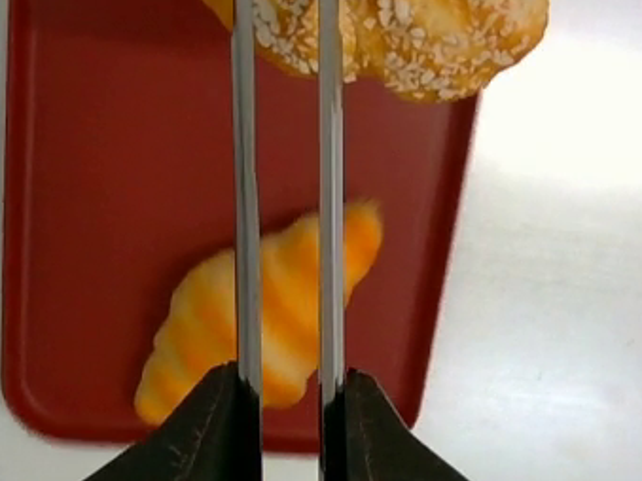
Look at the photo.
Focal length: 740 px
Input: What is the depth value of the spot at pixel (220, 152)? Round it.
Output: Approximately 15 in.
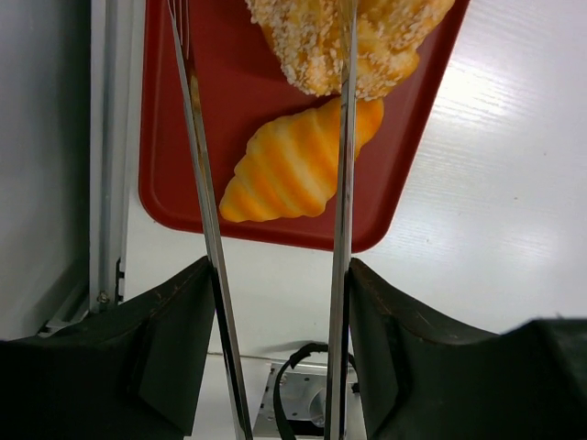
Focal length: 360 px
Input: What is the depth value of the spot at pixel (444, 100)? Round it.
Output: Approximately 12 in.
